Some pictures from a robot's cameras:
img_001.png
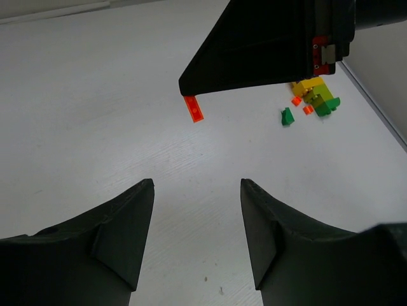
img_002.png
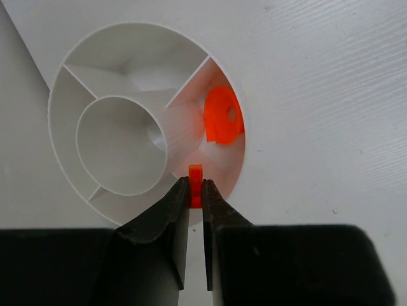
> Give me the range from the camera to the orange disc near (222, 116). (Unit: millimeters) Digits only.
214
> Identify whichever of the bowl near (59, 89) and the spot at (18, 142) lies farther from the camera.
spot at (18, 142)
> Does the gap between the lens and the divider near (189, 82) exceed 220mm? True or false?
False
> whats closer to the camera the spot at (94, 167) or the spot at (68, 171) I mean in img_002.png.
spot at (94, 167)
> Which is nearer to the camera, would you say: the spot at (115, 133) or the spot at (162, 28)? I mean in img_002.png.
spot at (162, 28)
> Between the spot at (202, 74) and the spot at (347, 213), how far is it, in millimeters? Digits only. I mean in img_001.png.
439
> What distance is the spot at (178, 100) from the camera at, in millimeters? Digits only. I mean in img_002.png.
171
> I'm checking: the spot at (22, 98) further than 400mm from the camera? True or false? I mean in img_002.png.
False
